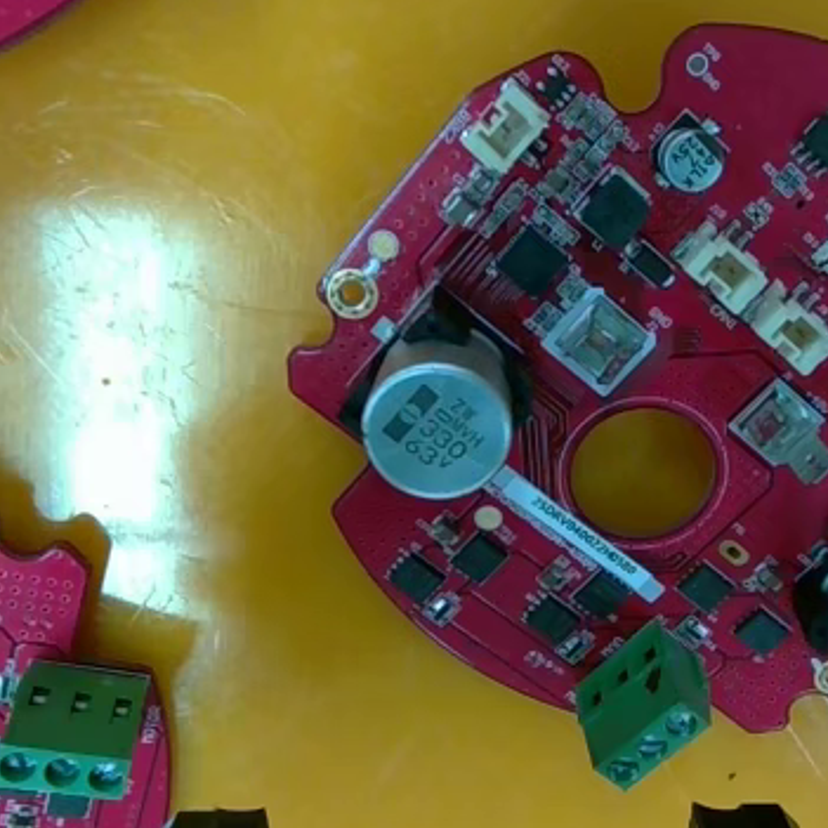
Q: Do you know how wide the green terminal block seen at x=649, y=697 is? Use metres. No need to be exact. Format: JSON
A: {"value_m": 0.02}
